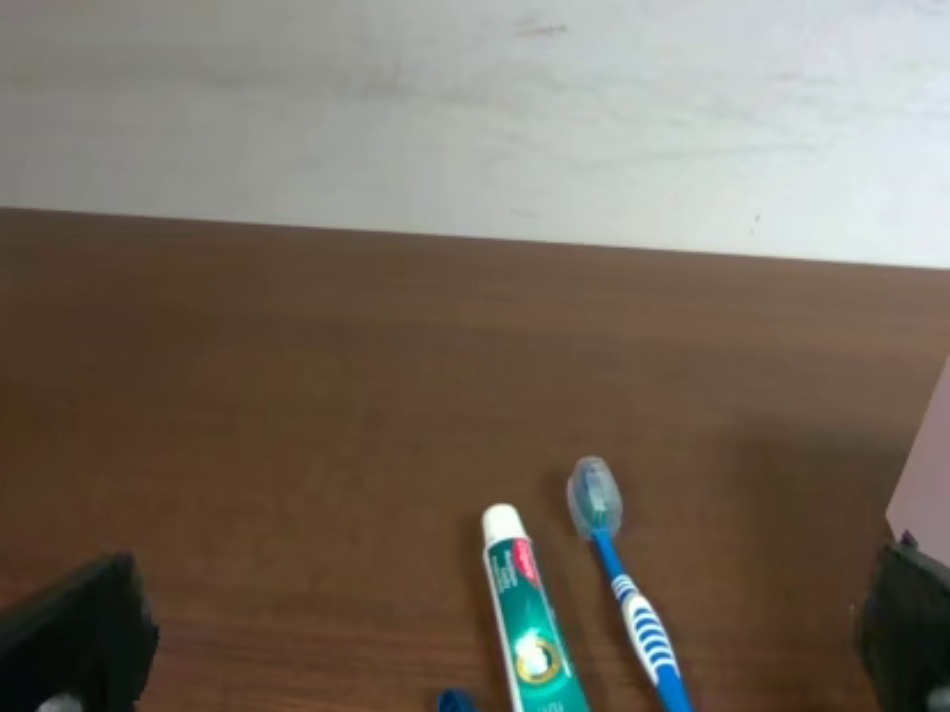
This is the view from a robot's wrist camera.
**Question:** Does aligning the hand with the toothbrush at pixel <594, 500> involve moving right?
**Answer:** yes

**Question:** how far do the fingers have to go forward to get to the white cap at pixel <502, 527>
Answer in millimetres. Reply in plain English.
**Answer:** Along the tool axis, the white cap at pixel <502, 527> sits beyond the tool tip by 170mm.

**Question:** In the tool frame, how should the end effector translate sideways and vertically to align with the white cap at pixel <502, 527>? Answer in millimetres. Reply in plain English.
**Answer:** Aligning the claw with the white cap at pixel <502, 527> in the end effector's frame takes 4mm left and 139mm down.

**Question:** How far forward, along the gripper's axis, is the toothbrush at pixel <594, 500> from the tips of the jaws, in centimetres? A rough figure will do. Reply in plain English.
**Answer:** Moving straight along its axis, the tool tip reaches the level of the toothbrush at pixel <594, 500> after 19cm.

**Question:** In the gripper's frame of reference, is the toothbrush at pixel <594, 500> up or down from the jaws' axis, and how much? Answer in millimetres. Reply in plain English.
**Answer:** The TCP, moving up or down in gripper coordinates to center on the toothbrush at pixel <594, 500>, needs to go 141mm down.

